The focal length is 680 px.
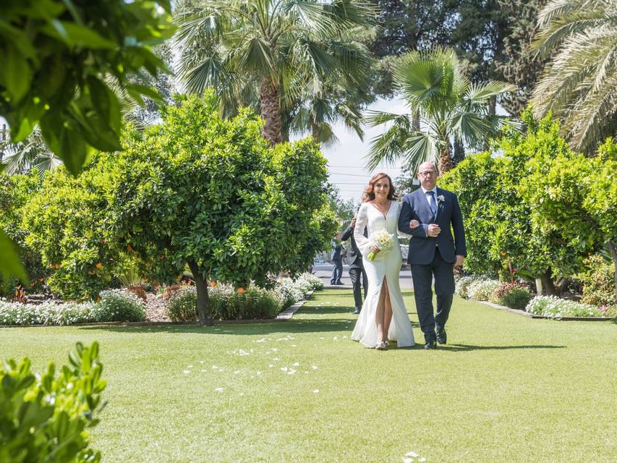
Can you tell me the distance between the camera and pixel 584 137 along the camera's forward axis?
62.4ft

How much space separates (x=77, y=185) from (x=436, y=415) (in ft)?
27.2

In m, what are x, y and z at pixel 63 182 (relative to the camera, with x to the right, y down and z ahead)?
(-4.16, -0.83, 11.44)

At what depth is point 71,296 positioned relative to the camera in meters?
11.0

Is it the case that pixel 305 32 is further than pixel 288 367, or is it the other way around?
pixel 305 32

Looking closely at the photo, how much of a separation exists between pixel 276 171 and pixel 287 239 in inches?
53.1

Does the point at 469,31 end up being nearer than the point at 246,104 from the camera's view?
No

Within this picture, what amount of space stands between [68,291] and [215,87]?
7.18 metres

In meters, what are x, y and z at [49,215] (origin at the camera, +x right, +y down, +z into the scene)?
(-4.26, -0.27, 11.09)

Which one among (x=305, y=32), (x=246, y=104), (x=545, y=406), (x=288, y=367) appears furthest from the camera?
(x=246, y=104)

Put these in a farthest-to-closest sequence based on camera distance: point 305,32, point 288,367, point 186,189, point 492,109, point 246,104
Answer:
point 492,109 > point 246,104 > point 305,32 > point 186,189 > point 288,367

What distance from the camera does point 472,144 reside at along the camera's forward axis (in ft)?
67.0

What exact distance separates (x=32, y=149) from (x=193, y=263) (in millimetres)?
12662

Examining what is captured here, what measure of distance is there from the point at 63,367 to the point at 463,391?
4095 millimetres

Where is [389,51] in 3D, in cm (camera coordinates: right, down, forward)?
(456, -1012, 3814)

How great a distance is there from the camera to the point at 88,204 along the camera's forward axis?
35.7 feet

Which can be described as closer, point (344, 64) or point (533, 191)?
point (533, 191)

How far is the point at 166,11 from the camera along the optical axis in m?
1.14

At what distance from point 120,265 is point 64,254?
0.97 metres

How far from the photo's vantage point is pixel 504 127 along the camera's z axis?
53.2 feet

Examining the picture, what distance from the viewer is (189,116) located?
11396mm

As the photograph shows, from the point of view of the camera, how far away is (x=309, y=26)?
15.7 metres

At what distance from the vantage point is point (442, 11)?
37.5m
